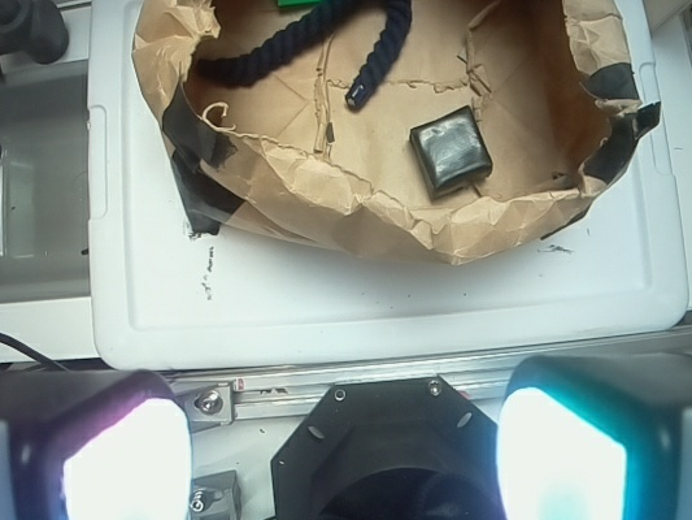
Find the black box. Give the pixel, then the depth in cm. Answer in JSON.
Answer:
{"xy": [449, 154], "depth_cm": 27.5}

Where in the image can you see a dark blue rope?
[312,25]

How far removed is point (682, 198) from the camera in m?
0.294

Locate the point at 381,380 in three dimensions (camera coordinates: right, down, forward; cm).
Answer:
(2.3, 8.0, 28.6)

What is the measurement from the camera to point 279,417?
0.291 metres

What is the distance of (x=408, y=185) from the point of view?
0.979 feet

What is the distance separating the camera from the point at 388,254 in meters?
0.195

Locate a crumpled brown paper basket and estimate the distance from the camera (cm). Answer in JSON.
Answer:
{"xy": [365, 207], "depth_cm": 17.5}

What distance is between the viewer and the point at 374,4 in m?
0.303

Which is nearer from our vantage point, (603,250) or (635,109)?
(635,109)

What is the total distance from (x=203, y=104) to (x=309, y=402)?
0.733 ft

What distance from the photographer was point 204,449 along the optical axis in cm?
29.1

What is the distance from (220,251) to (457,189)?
0.553ft

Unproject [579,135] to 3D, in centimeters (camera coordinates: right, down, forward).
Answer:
(14.8, -7.8, 26.7)

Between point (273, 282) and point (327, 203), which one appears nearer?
point (327, 203)

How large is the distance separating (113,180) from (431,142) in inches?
8.93

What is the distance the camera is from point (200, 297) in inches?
11.63

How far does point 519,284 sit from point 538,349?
45 mm

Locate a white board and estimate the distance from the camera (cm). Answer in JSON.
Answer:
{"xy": [365, 304], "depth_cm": 29.3}

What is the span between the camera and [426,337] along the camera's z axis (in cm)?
29.1

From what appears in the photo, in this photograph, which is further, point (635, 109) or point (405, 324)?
point (405, 324)
